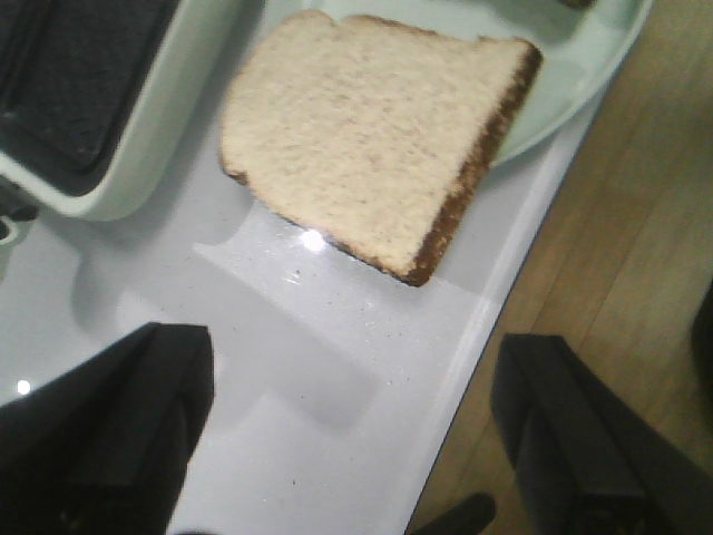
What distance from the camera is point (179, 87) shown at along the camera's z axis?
0.947 ft

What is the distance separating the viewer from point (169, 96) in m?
0.286

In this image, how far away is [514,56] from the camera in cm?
21.8

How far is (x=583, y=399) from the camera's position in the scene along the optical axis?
0.088 meters

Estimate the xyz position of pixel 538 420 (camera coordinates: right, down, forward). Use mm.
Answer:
(29, 28, 87)

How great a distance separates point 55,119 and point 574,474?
0.325 metres

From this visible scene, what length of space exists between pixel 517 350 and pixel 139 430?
66 millimetres

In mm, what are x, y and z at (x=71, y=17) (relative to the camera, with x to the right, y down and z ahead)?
(-163, -129, 314)

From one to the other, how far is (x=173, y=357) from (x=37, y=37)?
1.019 ft

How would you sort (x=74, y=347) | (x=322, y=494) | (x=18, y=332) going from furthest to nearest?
(x=18, y=332), (x=74, y=347), (x=322, y=494)

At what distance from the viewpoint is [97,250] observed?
36.3 centimetres

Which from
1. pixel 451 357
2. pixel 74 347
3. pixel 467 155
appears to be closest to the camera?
pixel 467 155

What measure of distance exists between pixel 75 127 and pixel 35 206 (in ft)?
0.157

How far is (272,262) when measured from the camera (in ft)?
0.977

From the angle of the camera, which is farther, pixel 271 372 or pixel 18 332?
pixel 18 332

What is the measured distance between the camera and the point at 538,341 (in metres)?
0.107

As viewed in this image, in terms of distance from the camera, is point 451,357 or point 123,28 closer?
point 451,357

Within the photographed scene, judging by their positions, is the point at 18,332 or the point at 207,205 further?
the point at 18,332

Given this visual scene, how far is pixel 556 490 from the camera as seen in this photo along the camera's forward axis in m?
0.077

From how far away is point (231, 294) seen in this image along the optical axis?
308 mm

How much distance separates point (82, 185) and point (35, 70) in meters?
0.096

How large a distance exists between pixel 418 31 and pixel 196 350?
19.0cm

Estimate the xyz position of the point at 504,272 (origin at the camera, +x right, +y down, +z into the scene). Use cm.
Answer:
(6.5, 1.3, 24.1)
